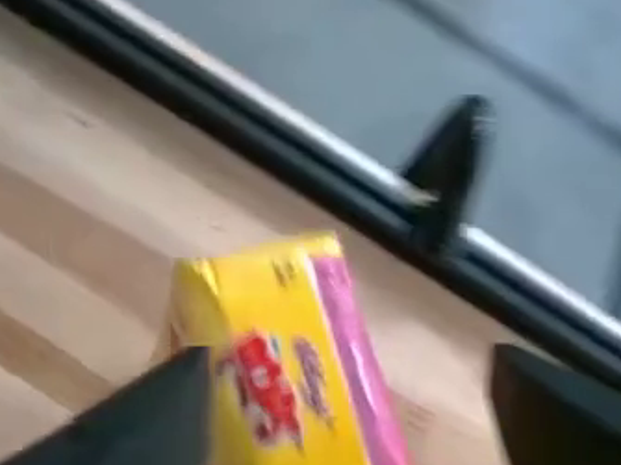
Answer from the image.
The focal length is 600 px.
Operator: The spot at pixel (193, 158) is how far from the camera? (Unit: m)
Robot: 0.299
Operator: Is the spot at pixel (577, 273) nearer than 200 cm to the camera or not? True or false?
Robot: True.
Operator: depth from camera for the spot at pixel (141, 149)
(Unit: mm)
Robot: 293
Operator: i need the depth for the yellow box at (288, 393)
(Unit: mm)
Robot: 127
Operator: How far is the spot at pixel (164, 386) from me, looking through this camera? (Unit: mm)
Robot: 83
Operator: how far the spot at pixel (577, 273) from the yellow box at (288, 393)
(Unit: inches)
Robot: 59.5
